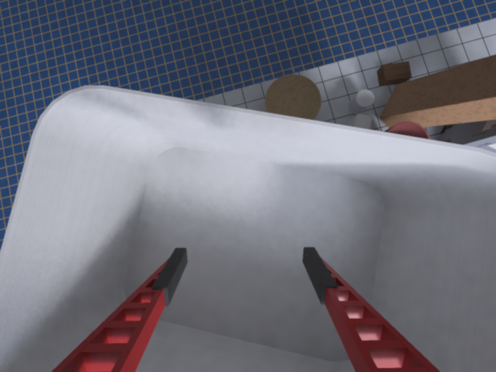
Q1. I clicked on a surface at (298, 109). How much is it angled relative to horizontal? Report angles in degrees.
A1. 0 deg

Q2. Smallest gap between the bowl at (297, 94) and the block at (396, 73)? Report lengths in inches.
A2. 4 in

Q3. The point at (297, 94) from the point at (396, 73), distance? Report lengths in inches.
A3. 6 in

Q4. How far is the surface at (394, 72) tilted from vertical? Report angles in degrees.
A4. 90 deg

